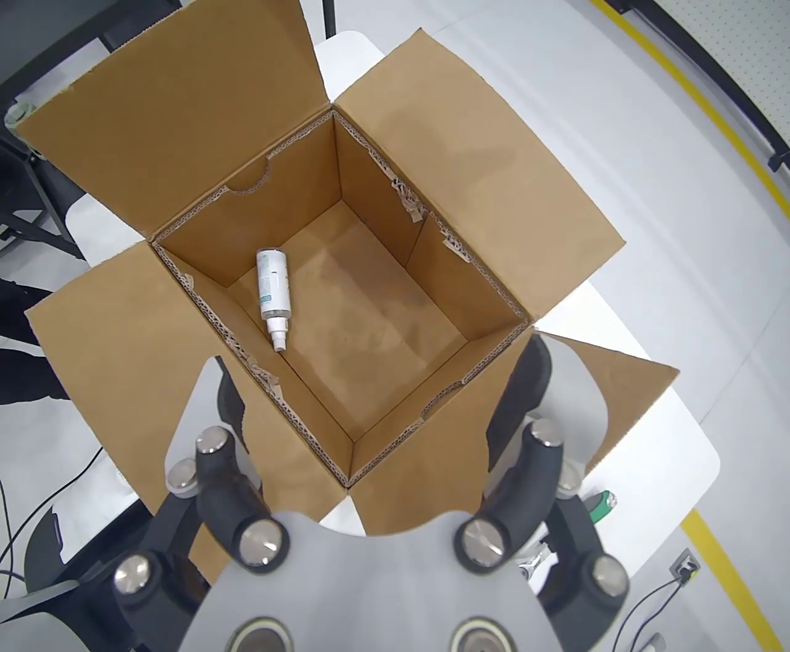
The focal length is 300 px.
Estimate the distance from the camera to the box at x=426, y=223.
approximately 31.1 centimeters
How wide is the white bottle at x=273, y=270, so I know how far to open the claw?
approximately 3.9 centimeters
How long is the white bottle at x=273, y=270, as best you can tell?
approximately 13.9 centimeters
